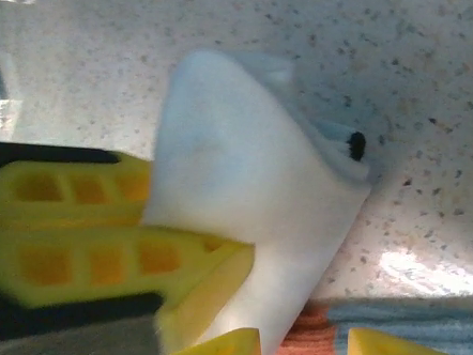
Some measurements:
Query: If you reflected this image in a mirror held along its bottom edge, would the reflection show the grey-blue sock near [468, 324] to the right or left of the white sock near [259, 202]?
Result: right
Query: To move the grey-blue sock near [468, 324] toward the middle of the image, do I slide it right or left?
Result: left
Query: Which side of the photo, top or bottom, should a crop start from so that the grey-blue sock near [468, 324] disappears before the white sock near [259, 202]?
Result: bottom
